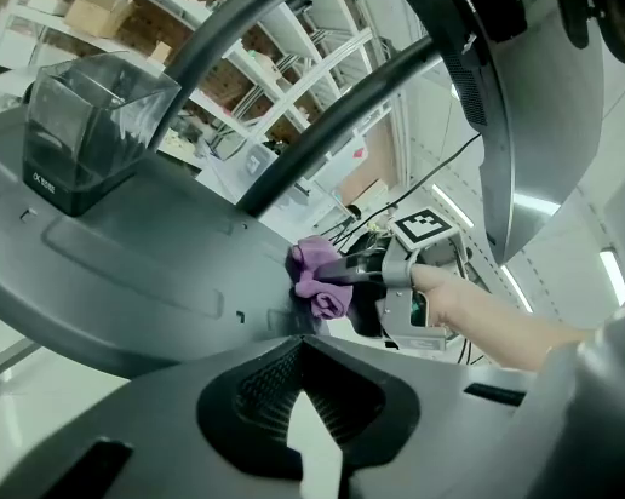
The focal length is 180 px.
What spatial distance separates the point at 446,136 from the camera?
2.39 meters

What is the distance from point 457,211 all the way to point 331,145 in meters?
4.27

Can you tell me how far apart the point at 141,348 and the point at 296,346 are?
9.2 cm

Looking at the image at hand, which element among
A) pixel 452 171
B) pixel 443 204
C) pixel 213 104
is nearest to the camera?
pixel 213 104

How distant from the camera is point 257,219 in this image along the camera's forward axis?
0.31m

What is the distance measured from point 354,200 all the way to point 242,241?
4741 mm

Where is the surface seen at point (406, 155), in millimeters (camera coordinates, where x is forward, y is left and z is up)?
(3570, -2094, 2053)

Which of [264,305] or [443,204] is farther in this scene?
[443,204]

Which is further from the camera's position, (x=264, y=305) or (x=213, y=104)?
(x=213, y=104)

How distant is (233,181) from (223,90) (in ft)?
4.05

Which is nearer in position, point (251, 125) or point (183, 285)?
point (183, 285)

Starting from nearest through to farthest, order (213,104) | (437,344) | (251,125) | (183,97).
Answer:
(437,344), (183,97), (213,104), (251,125)

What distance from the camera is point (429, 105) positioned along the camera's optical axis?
2.10m

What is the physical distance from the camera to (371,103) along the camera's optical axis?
22.7cm

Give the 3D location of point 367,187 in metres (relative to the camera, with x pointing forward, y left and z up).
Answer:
(4.503, -1.430, 1.599)

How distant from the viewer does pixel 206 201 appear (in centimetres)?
21.4

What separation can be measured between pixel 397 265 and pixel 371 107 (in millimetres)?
237

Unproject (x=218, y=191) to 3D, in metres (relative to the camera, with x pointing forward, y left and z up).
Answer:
(1.030, 0.585, 0.365)

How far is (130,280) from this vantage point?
8.8 cm

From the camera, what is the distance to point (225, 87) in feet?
4.37

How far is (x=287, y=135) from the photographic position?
2.17 m

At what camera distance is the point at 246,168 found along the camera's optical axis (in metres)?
1.11
